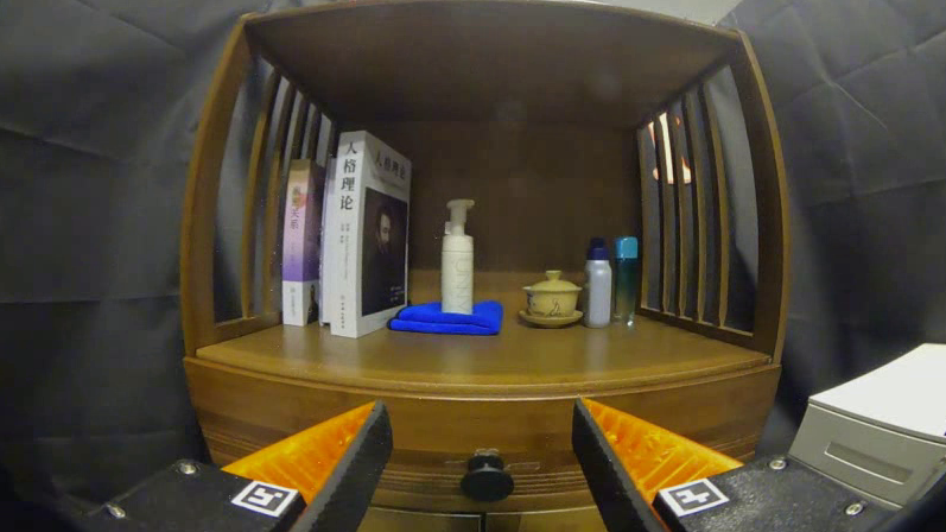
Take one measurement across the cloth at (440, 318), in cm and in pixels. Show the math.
Actual span ≈ 13.6 cm
Opposite edges: (393, 318), (501, 318)
Apparent span = 501 - 393 = 108 px
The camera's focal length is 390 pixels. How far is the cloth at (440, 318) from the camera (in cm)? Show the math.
Distance = focal length × actual span / apparent span = 390 × 13.6 / 108 = 49.1 cm
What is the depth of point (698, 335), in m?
0.405
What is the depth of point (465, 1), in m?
0.303
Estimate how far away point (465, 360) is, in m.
0.348
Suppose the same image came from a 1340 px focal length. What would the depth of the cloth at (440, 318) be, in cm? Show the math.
Distance = focal length × actual span / apparent span = 1340 × 13.6 / 108 = 168.7 cm
